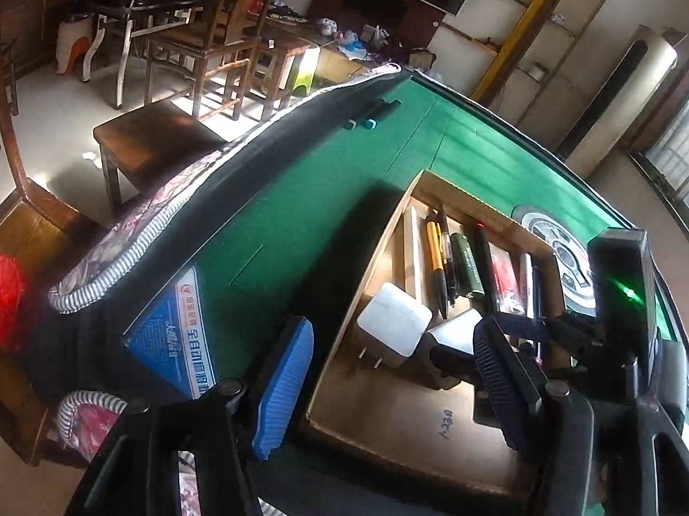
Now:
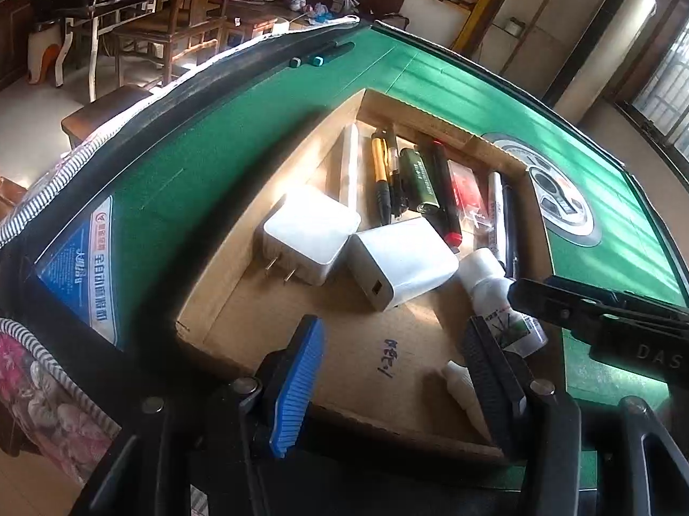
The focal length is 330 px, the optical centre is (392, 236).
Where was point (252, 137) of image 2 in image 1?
[323, 214]
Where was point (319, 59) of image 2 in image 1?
[371, 121]
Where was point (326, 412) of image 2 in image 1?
[420, 474]
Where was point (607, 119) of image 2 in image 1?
[621, 170]
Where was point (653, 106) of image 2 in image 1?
[666, 159]
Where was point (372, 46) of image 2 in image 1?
[414, 103]
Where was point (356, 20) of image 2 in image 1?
[397, 69]
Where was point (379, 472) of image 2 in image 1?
[438, 510]
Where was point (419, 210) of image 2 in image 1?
[469, 296]
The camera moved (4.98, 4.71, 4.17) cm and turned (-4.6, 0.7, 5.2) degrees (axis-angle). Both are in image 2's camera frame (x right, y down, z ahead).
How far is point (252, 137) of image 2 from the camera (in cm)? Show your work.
In image 1: (323, 214)
Lens distortion: too large to triangulate
Estimated depth ≈ 25.9 cm
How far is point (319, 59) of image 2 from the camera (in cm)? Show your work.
In image 1: (371, 121)
Lens distortion: too large to triangulate
Estimated depth ≈ 40.2 cm
